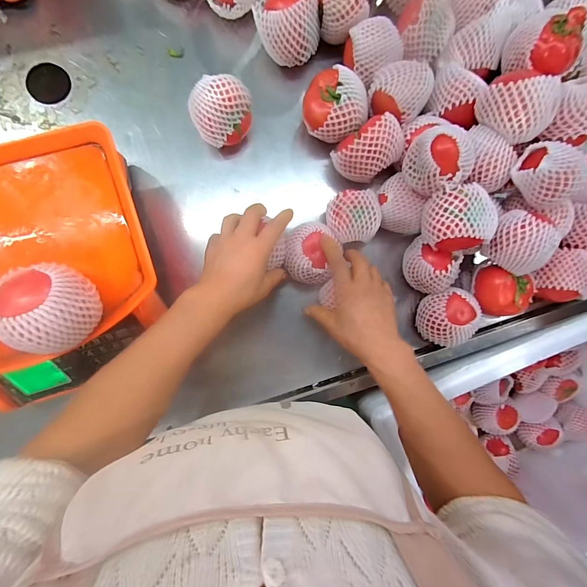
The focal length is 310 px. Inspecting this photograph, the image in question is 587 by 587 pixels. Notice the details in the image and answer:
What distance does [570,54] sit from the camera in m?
0.386

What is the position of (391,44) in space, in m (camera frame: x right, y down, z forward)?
(0.132, -0.334, 0.415)

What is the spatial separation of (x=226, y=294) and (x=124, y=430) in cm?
16.4

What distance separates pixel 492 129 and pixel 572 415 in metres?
0.629

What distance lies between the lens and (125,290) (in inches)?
13.11

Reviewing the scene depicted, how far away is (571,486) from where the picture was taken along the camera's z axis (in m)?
0.602

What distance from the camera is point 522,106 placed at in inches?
14.02

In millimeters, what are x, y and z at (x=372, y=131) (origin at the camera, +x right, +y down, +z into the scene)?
(101, -206, 393)

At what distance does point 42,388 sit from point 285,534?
38.8 cm

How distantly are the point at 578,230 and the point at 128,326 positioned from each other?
62.3 centimetres

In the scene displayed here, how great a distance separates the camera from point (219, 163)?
0.460 m

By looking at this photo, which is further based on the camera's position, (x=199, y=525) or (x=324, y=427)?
(x=324, y=427)

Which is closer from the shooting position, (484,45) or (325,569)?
(325,569)

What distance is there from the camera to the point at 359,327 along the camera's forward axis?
36.7 centimetres

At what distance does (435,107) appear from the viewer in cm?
43.4

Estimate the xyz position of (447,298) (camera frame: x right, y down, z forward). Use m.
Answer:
(0.214, 0.007, 0.429)

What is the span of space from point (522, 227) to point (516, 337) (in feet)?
0.613

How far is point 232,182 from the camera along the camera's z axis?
1.514ft

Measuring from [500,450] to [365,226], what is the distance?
57.7 cm

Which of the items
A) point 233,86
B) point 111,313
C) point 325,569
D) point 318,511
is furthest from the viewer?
point 233,86

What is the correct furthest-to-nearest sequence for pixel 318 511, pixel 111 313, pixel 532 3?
pixel 532 3
pixel 111 313
pixel 318 511

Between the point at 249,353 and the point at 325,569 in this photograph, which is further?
the point at 249,353

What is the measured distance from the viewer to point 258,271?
1.190 feet
